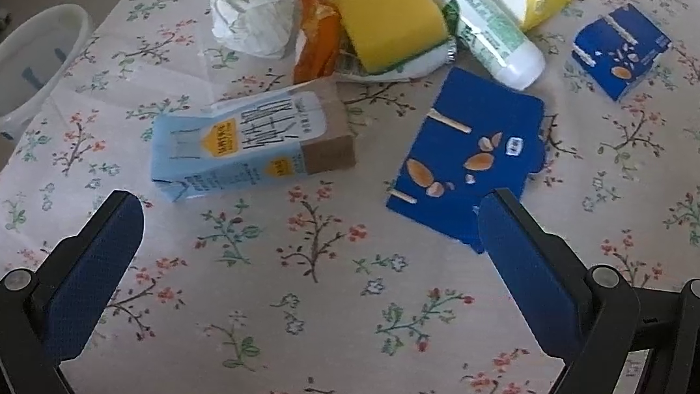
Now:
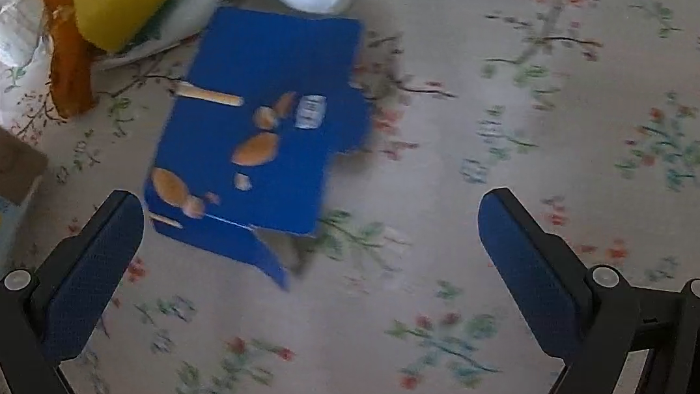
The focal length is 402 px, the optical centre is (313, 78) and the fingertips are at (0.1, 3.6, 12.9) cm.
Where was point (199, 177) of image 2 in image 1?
[441, 171]
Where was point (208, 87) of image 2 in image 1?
[448, 116]
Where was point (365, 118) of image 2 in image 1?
[543, 158]
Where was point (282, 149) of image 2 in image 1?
[496, 165]
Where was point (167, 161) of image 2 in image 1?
[418, 156]
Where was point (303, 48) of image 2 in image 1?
[509, 108]
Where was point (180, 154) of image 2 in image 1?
[428, 154]
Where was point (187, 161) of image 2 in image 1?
[434, 159]
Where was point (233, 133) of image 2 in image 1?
[465, 149]
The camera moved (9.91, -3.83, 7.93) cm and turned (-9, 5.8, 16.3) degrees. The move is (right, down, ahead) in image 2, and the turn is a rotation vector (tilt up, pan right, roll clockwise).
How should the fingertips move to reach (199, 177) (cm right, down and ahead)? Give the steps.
Match in image 1: (441, 171)
Lens distortion: too large to triangulate
Depth by eye ≈ 14.2 cm
Right of the camera ≈ -4.2 cm
Down from the camera ≈ 3.7 cm
From the fingertips = (right, down, depth) - fingertips = (-4.2, 3.7, 14.2) - (0.1, 3.6, 12.9) = (-4.3, 0.1, 1.3) cm
Would the fingertips close on that exact spot? maybe
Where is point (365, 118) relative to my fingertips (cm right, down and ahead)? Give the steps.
Match in image 1: (543, 158)
Lens distortion: too large to triangulate
Depth by eye ≈ 14.4 cm
Right of the camera = (x - centre x) · depth / focal length = (365 - 313) · 14.4 / 402 = 1.9 cm
Down from the camera = (y - centre y) · depth / focal length = (118 - 78) · 14.4 / 402 = 1.4 cm
From the fingertips = (right, down, depth) - fingertips = (1.9, 1.4, 14.4) - (0.1, 3.6, 12.9) = (1.8, -2.2, 1.5) cm
Would the fingertips close on that exact spot? no
